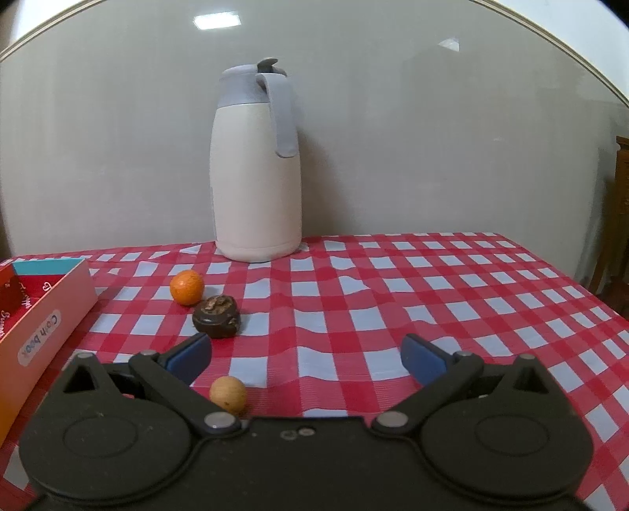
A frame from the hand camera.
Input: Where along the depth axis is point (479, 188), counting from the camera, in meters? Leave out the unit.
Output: 0.521
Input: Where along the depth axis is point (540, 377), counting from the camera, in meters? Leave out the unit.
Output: 0.064
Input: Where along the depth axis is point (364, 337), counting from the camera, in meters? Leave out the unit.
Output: 0.252
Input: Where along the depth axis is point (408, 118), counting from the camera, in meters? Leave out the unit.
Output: 0.456
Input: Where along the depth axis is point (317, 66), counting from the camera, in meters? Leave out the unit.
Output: 0.408
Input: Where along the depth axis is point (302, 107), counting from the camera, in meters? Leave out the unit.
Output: 0.437
